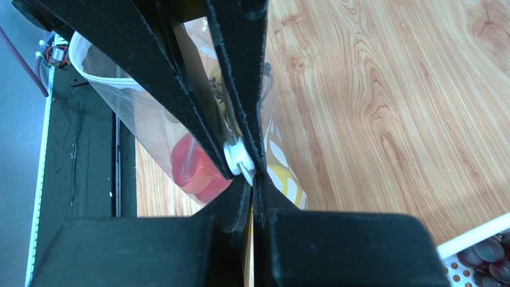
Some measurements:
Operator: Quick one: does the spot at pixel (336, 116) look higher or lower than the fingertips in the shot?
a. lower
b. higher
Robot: b.
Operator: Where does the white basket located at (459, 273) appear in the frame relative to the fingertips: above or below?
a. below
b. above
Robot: a.
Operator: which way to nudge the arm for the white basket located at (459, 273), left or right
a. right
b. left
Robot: a.
